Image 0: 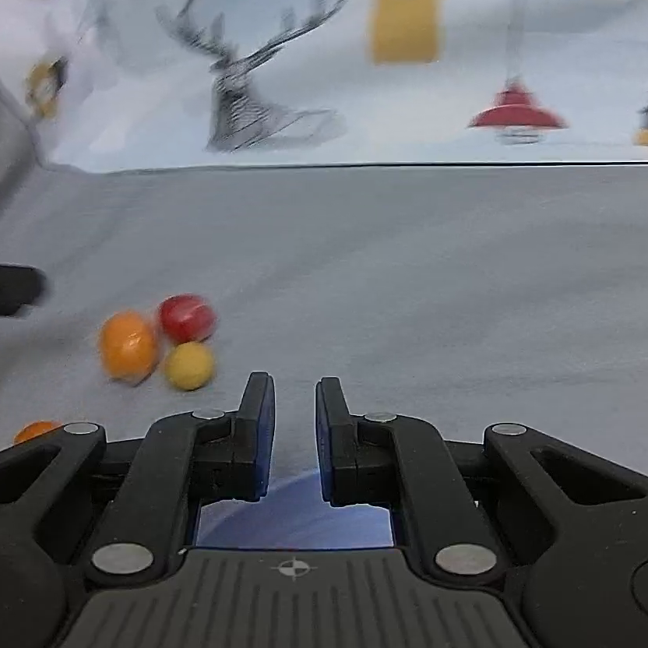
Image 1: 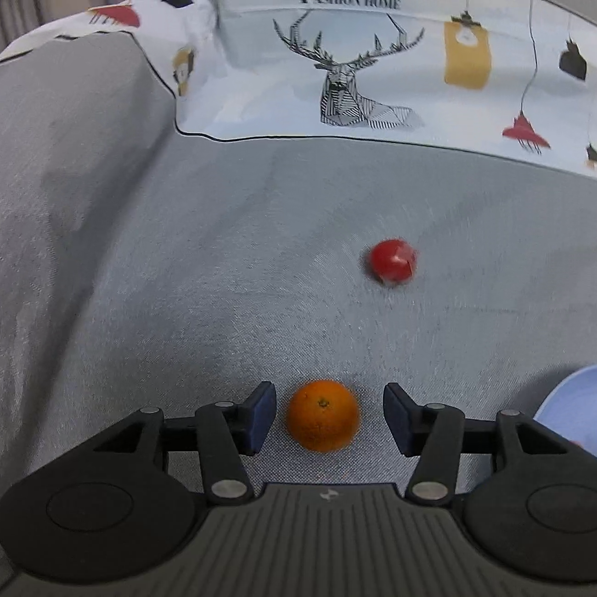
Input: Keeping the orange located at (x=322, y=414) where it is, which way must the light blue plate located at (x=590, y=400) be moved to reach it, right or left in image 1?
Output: Left.
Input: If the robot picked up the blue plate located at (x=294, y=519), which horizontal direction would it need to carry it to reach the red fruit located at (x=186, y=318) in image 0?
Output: Left.
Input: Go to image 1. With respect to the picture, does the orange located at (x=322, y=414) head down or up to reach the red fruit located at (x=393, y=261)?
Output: Up.
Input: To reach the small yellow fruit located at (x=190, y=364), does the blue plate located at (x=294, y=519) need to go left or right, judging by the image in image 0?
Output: Left.
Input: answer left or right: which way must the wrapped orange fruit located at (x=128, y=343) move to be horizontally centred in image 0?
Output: Right.
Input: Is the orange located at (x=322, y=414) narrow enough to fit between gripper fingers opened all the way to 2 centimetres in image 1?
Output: Nope.
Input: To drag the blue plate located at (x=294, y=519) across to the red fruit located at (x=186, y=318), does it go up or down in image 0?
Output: Up.
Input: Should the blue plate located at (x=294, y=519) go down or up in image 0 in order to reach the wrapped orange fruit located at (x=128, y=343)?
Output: Up.
